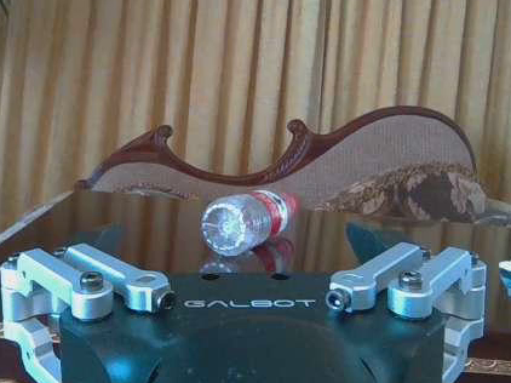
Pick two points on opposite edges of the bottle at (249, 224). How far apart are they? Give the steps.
Actual span: about 5.7 cm
Edges: (244, 194), (254, 245)
Span in pixels = sqrt((254 - 244)^2 + (245 - 194)^2) = 52 px
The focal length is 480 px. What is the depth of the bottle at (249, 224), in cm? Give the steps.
Distance from the camera = focal length * actual span / span in pixels = 480 * 5.7 / 52 = 52.6 cm
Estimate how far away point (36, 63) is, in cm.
246.5
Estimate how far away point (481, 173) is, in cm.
262.6
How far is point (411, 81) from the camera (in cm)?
261.9
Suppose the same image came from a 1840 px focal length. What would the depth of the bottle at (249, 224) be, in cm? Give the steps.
Distance from the camera = focal length * actual span / span in pixels = 1840 * 5.7 / 52 = 201.7 cm
